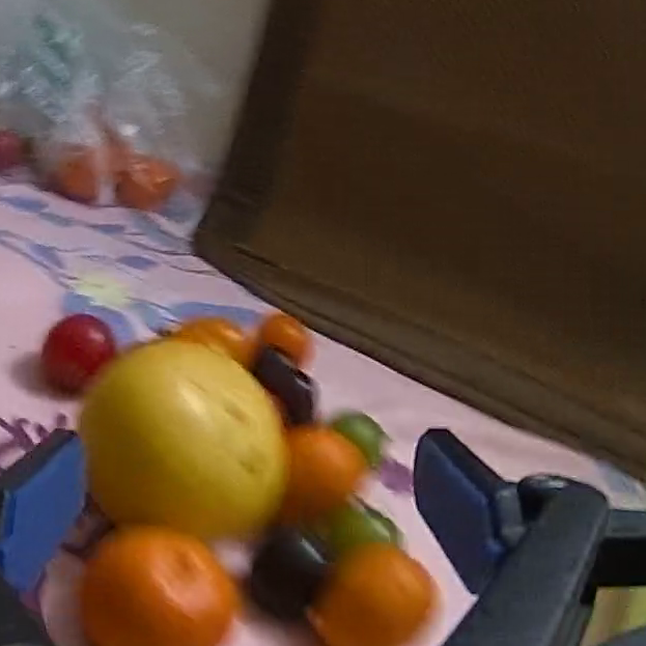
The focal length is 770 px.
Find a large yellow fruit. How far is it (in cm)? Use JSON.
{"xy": [180, 437], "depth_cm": 19.6}
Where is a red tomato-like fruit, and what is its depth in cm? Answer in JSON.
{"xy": [77, 347], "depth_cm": 26.4}
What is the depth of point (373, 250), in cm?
46.6
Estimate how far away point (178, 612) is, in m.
0.169
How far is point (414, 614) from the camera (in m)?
0.188
